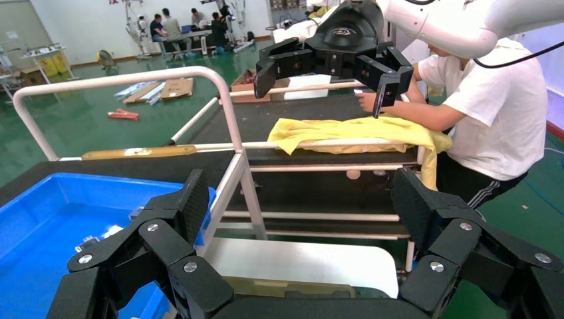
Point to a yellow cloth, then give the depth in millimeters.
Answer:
(352, 130), 1141 millimeters

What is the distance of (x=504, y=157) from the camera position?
102.1 cm

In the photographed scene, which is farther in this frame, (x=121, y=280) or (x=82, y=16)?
(x=82, y=16)

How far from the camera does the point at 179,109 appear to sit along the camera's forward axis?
466.4cm

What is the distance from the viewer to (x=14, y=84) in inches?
242.02

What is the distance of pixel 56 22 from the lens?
6.535m

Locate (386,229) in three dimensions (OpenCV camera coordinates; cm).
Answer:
(47.2, 30.3, 130.9)

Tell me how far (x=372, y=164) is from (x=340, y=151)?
0.421 feet

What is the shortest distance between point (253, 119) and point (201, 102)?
3.640m

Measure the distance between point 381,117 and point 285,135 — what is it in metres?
0.402

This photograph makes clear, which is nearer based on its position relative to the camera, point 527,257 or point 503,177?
point 527,257

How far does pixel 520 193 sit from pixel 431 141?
1.385 meters

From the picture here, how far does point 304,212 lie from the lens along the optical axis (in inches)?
54.00

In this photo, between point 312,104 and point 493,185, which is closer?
point 493,185

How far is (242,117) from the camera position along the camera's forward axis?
5.349ft

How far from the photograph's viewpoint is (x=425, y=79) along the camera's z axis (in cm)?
115.3

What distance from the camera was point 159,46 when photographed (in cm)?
689.8

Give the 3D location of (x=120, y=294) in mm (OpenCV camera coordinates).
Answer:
(-57, 46, 100)

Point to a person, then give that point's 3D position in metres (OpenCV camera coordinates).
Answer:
(492, 113), at (0.666, -0.158, 0.910)
